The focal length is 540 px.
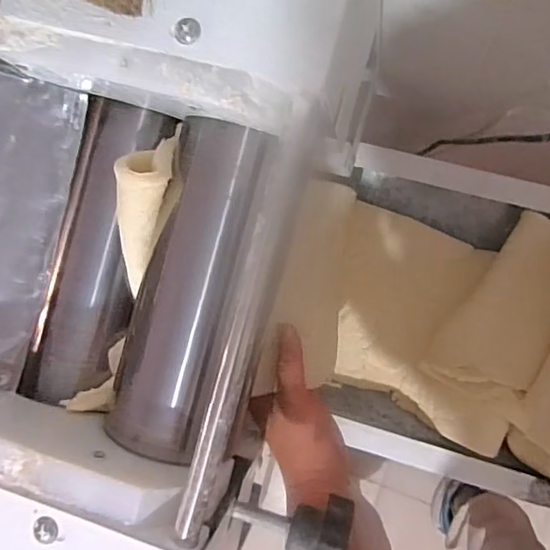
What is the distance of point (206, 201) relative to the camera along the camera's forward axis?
1.205ft

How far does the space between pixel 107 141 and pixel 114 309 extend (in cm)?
12.9

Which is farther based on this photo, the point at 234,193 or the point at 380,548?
the point at 380,548

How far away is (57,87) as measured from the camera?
38.2cm

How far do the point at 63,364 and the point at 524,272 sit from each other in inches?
18.95

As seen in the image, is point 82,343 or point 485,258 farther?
point 485,258

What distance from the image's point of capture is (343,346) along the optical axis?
0.70m

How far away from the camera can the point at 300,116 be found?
0.982ft

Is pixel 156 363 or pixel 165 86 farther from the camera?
pixel 156 363

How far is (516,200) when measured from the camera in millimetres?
613

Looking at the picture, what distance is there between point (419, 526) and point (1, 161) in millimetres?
1194

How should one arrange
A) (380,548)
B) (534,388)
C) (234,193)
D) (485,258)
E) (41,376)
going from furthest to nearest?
(380,548)
(485,258)
(534,388)
(41,376)
(234,193)

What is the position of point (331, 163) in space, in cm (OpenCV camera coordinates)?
(5.9, -11.6, 55.0)

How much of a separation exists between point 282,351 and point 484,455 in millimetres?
315

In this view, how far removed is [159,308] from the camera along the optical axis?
1.219ft

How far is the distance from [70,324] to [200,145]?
6.86 inches

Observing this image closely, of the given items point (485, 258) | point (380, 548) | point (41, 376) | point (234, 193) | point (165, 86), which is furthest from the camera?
point (380, 548)

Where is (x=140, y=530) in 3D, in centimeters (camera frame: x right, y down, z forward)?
(-7.3, 13.9, 31.6)

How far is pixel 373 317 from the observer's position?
70.1 cm

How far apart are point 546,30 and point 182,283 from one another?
1.145ft

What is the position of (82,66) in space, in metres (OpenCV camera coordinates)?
(-0.114, -0.124, 0.318)

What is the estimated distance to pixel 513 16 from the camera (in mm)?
415

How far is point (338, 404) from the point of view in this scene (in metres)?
0.71
